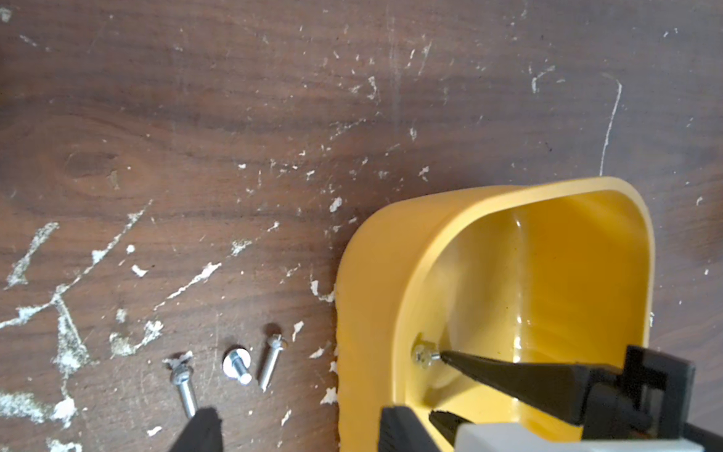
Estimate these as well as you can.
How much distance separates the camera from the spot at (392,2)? Roughly 7.9 inches
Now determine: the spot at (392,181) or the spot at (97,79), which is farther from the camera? The spot at (392,181)
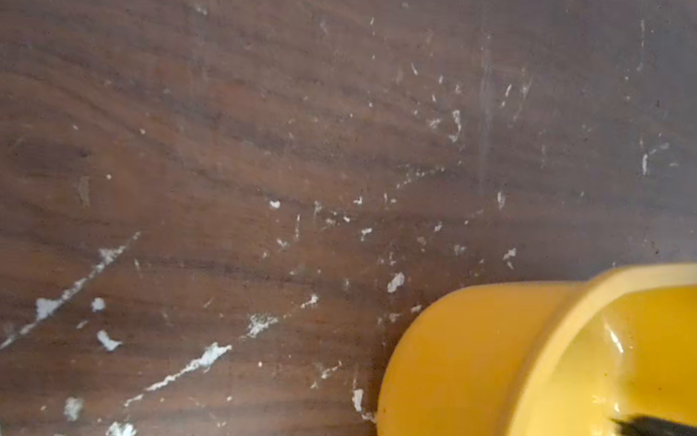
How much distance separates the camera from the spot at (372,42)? Roughly 6.6 inches
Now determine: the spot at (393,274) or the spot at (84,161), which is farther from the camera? The spot at (393,274)
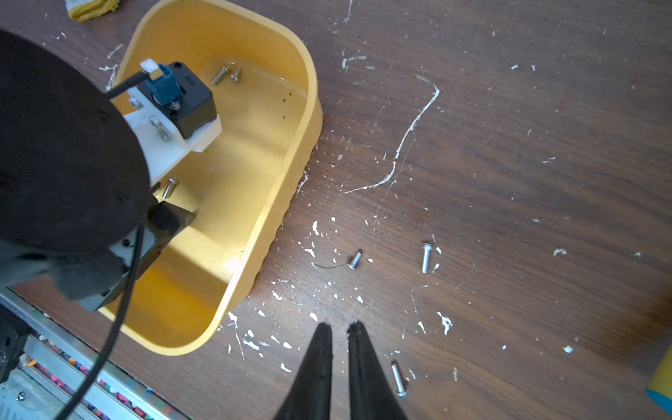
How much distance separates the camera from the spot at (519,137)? Roughly 7.9 inches
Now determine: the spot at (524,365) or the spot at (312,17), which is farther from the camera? The spot at (312,17)
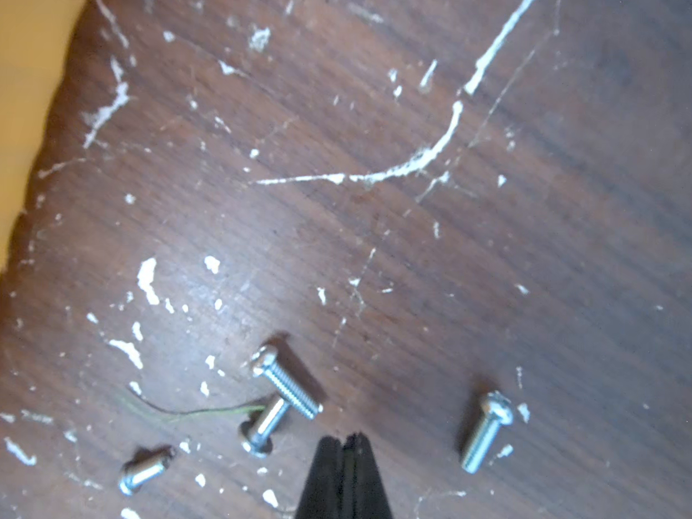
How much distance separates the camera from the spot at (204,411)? Roughly 4.4 inches
